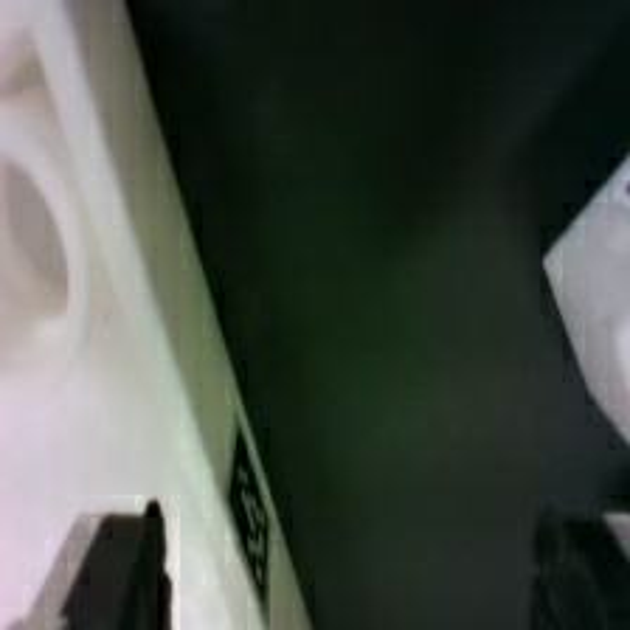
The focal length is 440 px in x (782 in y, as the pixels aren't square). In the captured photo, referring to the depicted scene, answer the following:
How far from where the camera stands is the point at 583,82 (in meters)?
0.114

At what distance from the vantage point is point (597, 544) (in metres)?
0.073

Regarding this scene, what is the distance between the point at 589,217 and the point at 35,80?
141 millimetres

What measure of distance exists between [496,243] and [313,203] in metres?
0.050

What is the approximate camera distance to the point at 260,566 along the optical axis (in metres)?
0.117

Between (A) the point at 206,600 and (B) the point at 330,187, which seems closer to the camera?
(B) the point at 330,187

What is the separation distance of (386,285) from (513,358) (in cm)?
4.0

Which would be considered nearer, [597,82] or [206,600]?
[597,82]

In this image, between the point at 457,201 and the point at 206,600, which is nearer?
the point at 457,201

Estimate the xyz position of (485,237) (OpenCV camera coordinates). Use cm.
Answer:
(4.5, -1.1, 12.1)

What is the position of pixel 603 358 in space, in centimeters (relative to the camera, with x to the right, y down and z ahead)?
(7.0, 0.7, 11.1)

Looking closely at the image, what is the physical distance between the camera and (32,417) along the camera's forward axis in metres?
0.124

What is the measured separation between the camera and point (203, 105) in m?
0.110

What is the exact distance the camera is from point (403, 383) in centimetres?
12.8

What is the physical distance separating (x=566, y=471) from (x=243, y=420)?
9.9 cm

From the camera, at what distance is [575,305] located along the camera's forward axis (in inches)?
4.53

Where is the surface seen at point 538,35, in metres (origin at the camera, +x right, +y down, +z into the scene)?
(0.055, -0.039, 0.111)

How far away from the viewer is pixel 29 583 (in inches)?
5.30

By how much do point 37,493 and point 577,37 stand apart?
16.2 cm

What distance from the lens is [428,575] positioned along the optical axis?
0.469 feet

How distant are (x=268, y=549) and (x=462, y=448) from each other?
0.196 feet
